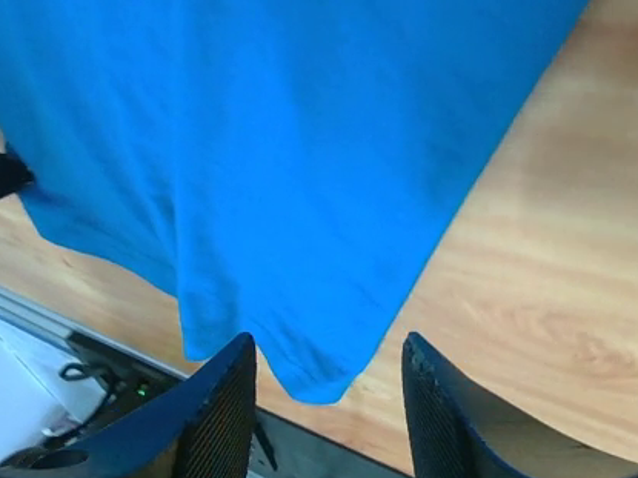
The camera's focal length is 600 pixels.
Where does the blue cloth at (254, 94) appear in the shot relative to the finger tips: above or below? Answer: above
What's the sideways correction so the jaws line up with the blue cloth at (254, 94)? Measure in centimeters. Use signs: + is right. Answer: -2.4
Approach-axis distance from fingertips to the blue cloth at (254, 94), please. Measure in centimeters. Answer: 7.7
